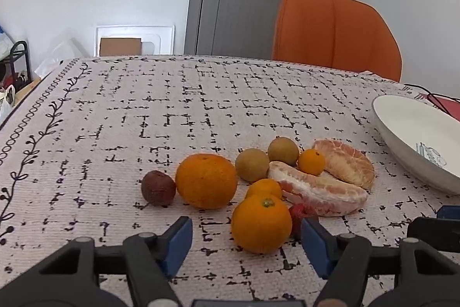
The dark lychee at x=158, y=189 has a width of 2.5 centimetres.
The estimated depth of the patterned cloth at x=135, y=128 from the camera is 26.4 centimetres.
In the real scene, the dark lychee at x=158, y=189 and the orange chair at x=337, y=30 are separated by 80.7 centimetres, point to point.
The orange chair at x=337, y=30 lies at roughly 80.3 centimetres from the camera.
